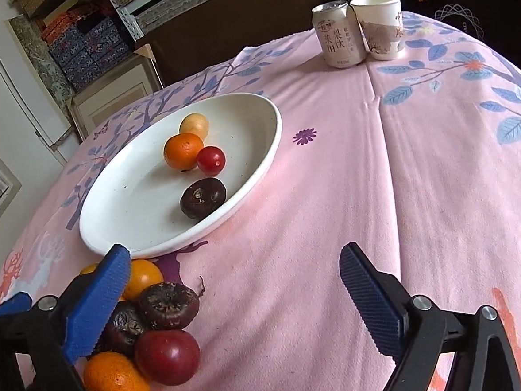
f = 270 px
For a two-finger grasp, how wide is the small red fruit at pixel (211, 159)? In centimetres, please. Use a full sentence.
Measured across, the small red fruit at pixel (211, 159) comes to 2.9 centimetres.
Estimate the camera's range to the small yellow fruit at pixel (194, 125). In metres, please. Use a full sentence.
The small yellow fruit at pixel (194, 125) lies at roughly 0.322 metres from the camera.
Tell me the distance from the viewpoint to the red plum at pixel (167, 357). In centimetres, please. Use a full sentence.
The estimated depth of the red plum at pixel (167, 357) from the camera is 12.5 centimetres.
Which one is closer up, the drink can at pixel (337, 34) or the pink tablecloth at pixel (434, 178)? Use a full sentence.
Of the drink can at pixel (337, 34) and the pink tablecloth at pixel (434, 178), the camera is closer to the pink tablecloth.
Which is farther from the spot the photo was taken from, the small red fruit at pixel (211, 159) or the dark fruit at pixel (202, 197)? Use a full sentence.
Given the small red fruit at pixel (211, 159) and the dark fruit at pixel (202, 197), the farther one from the lens is the small red fruit.
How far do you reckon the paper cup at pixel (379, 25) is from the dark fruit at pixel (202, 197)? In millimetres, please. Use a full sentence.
The vector from the paper cup at pixel (379, 25) to the dark fruit at pixel (202, 197) has a length of 298 millimetres.
